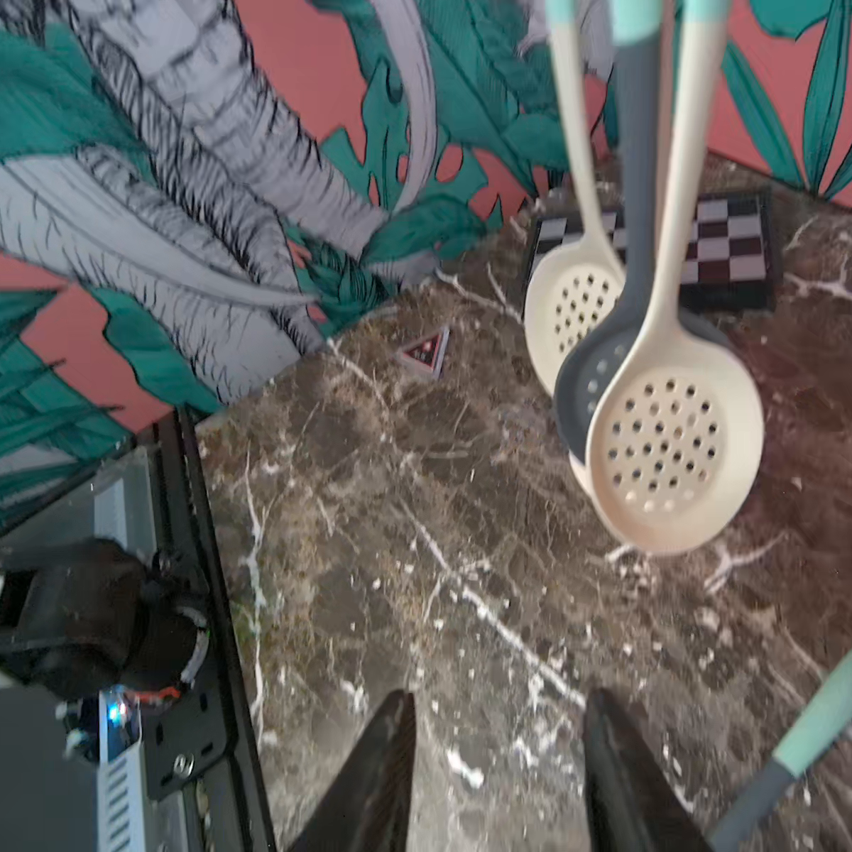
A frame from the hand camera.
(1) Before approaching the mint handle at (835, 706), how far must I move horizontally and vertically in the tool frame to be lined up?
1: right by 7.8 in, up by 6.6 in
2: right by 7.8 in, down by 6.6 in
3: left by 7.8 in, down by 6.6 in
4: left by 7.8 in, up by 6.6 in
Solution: 2
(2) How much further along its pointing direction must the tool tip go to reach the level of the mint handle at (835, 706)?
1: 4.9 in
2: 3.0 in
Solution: 1
